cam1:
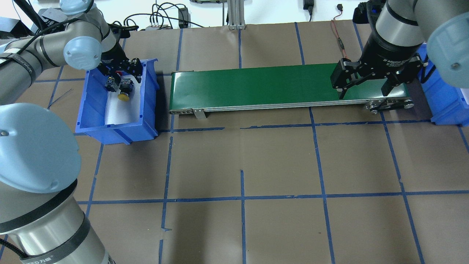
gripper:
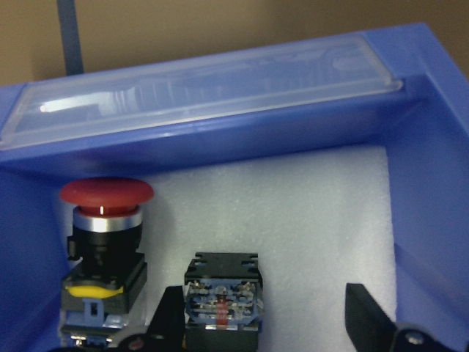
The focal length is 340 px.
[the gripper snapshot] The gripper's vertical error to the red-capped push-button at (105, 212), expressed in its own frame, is 4.3 centimeters up.
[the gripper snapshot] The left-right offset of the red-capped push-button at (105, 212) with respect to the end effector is 6.9 centimeters left.
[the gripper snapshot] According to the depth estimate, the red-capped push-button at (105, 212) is 14.7 centimeters from the camera.
